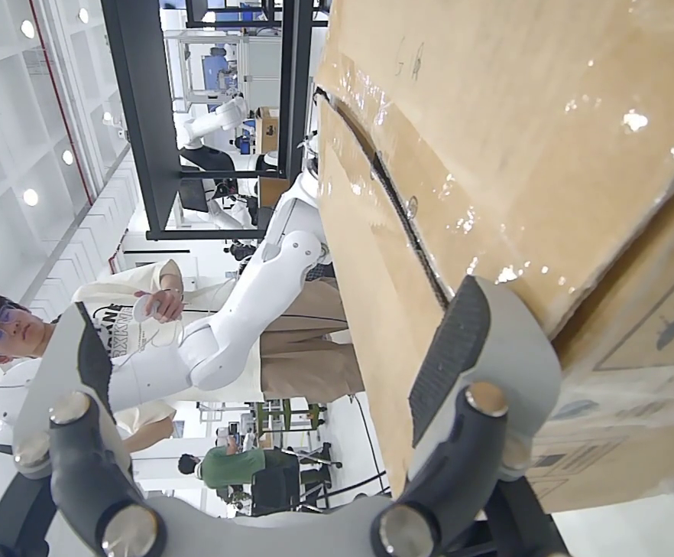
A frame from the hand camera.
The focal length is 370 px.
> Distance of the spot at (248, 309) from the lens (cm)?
52.8 cm
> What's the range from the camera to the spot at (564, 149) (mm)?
79 mm
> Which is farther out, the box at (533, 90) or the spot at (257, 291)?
the spot at (257, 291)
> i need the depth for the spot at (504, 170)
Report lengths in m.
0.097 m
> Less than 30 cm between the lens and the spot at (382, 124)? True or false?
true
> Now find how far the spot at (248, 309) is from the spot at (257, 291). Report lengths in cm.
3.4 cm
